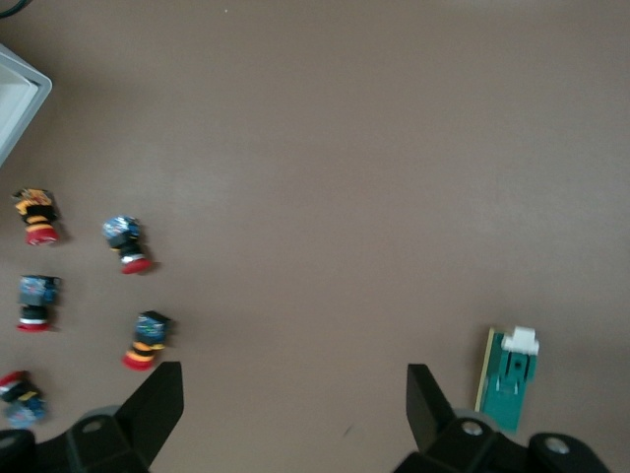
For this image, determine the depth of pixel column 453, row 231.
50.5 cm
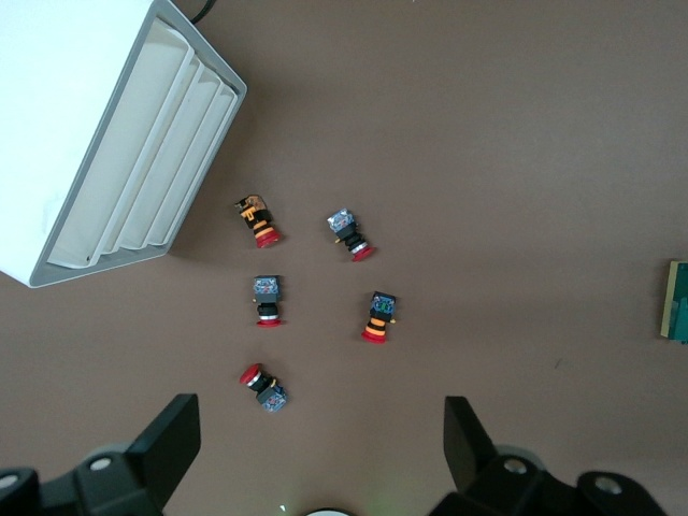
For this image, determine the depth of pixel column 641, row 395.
67.9 cm
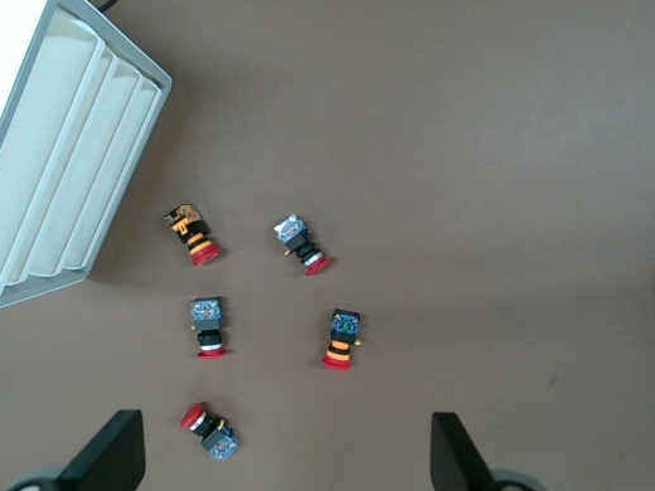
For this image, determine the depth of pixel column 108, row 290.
64.6 cm
